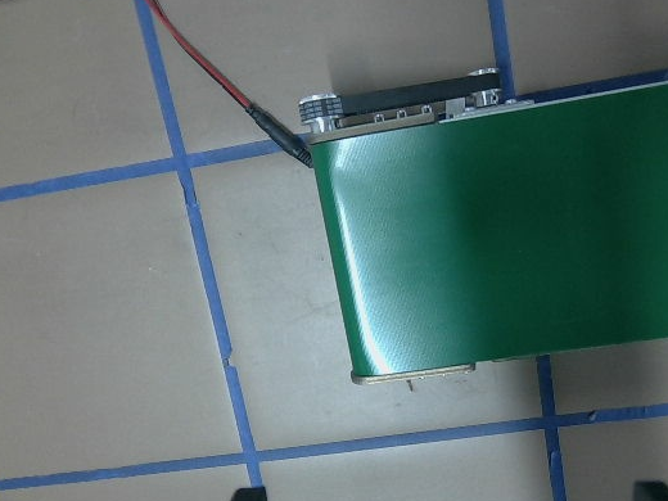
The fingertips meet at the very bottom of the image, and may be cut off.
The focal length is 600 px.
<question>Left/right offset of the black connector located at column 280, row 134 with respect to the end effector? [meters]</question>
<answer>0.098 meters left</answer>
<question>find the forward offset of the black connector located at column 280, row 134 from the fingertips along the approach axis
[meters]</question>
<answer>about 0.276 meters</answer>
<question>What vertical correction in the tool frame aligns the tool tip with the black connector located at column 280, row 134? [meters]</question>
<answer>0.132 meters up</answer>
